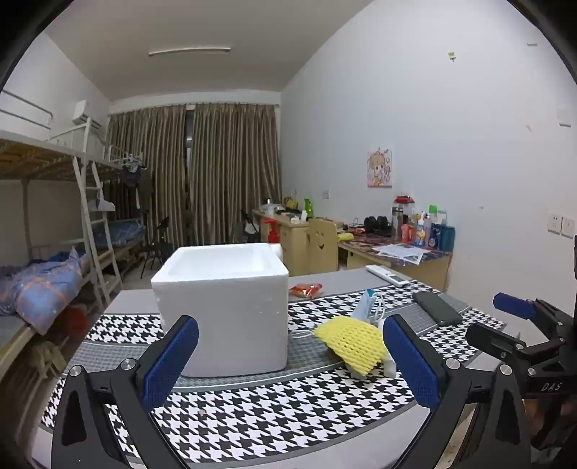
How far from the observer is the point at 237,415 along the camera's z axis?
0.714ft

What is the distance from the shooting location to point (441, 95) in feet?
2.97

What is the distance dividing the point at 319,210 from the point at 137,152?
3289mm

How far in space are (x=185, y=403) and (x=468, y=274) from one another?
1.40m

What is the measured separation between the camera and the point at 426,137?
1.13 m

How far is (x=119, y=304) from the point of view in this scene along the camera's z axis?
44.9 cm

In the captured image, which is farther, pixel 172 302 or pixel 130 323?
pixel 130 323

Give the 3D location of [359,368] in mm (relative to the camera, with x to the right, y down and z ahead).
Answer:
(92, 156, 257)

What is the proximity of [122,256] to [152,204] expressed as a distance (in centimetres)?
115.9

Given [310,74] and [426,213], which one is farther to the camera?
[310,74]

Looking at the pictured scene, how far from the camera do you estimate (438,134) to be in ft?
3.38

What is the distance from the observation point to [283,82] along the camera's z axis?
124.82 inches

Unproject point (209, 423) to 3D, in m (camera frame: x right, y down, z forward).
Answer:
(-0.099, 0.210, 0.198)

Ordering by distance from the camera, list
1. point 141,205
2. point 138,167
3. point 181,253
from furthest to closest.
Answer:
point 141,205, point 138,167, point 181,253

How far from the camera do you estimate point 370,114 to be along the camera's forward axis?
1.59 meters

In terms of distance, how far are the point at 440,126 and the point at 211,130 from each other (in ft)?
11.69

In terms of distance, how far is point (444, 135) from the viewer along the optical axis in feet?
3.26
